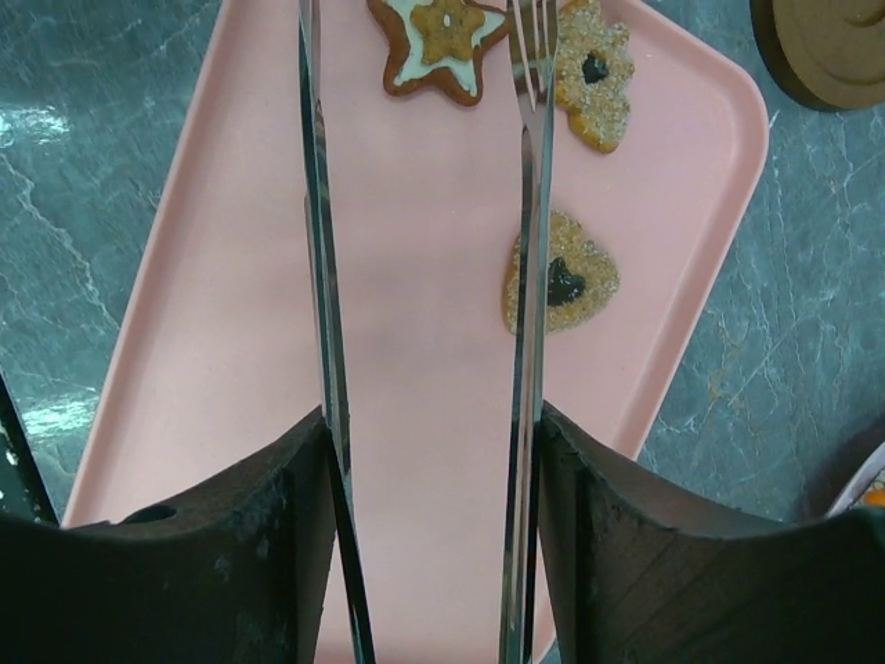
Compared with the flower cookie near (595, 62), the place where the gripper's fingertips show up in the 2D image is lower.
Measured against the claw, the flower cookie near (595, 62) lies right.
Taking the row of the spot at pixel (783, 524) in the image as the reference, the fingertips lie above it.
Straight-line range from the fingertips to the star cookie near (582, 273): 10.6 centimeters.
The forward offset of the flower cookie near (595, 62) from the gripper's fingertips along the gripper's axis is 13.0 centimeters.
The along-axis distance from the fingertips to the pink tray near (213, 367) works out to 3.9 centimeters.
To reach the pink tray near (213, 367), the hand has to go left.
